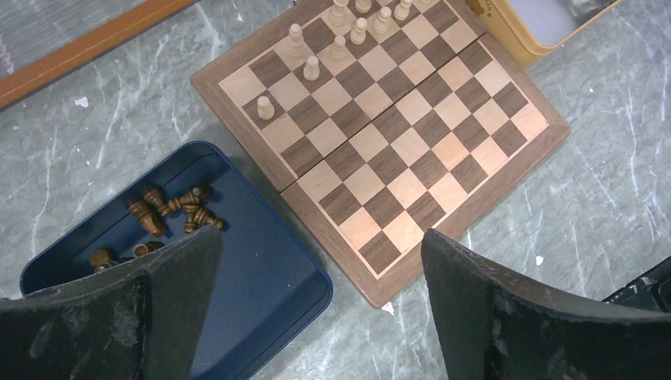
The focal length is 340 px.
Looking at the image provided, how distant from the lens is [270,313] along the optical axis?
331 mm

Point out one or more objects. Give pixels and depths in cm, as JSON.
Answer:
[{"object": "navy tray", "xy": [270, 270], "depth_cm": 33.5}, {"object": "board", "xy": [396, 158], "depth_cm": 34.1}]

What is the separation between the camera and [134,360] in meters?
0.085

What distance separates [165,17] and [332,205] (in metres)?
0.267

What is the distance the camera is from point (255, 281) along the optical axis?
333 mm

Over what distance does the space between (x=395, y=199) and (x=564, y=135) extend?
0.674 feet

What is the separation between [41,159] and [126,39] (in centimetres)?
14.4

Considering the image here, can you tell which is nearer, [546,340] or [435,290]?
[546,340]

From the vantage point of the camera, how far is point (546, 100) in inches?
14.58

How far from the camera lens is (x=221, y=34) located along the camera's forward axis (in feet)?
1.192

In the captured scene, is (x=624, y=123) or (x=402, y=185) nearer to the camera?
(x=402, y=185)

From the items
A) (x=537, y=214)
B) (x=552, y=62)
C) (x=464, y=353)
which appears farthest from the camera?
(x=552, y=62)

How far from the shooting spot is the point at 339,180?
1.086 ft

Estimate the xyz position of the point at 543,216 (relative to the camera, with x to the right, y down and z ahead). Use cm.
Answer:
(23.3, 2.7, 37.9)

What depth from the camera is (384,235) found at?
1.082 ft

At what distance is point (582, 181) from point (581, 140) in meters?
0.049

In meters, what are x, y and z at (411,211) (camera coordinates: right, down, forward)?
(0.075, 0.019, 0.336)

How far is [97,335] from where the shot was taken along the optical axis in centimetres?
7.1
